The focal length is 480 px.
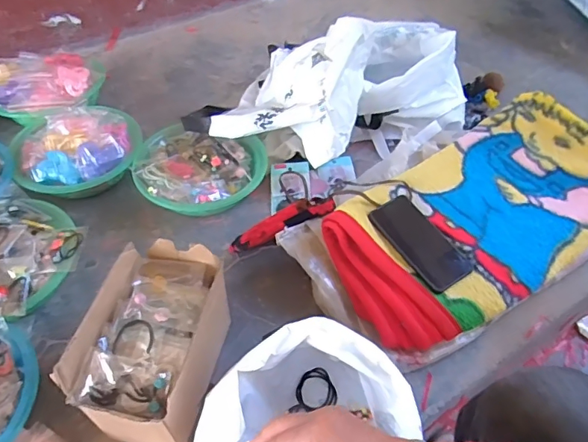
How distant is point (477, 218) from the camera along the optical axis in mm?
783

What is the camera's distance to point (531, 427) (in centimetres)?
39.0

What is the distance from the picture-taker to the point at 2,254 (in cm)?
71.8

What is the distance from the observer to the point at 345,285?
2.376ft

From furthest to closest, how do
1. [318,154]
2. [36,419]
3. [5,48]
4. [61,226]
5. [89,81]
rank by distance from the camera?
[5,48] > [89,81] > [318,154] > [61,226] > [36,419]

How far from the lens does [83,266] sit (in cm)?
81.4

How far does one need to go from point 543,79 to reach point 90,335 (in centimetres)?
120.5

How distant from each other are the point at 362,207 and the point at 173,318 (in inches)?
13.77

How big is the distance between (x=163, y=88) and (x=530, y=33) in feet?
3.513

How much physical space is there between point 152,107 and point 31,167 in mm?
327

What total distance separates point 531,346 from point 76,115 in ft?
3.000

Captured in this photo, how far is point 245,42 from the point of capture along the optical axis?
1314 millimetres

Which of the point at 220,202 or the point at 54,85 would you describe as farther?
the point at 54,85

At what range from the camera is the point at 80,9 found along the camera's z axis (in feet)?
3.968

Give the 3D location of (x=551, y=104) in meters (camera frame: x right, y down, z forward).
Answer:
(0.469, -0.211, 0.874)

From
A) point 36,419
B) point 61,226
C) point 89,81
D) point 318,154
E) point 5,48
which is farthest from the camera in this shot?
point 5,48

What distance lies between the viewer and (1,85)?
1007mm

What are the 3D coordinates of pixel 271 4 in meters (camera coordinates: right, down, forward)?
(-0.067, -0.662, 1.470)

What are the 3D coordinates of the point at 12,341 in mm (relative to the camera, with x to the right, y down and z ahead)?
(-374, 160, 637)

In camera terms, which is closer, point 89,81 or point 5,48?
point 89,81

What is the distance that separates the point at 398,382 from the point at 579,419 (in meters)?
0.221

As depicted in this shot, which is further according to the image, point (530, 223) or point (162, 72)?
point (162, 72)

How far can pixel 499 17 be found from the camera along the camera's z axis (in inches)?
57.70
